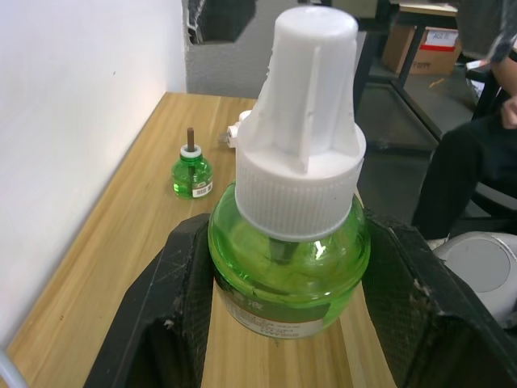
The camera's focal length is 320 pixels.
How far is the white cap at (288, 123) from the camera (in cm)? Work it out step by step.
Real size ≈ 2.2 cm
Opposite edges: (242, 122), (355, 125)
Apparent size = sqrt((355 - 242)^2 + (125 - 122)^2) = 113 px
Distance = focal length * real size / apparent size = 320 * 2.2 / 113 = 6.2 cm
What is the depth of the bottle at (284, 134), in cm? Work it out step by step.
Real size ≈ 7.2 cm
Opposite edges: (280, 16), (293, 338)
Apparent size = sqrt((293 - 280)^2 + (338 - 16)^2) = 322 px
Distance = focal length * real size / apparent size = 320 * 7.2 / 322 = 7.2 cm
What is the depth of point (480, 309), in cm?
5.9
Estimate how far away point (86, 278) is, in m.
0.269
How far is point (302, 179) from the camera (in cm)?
5.8
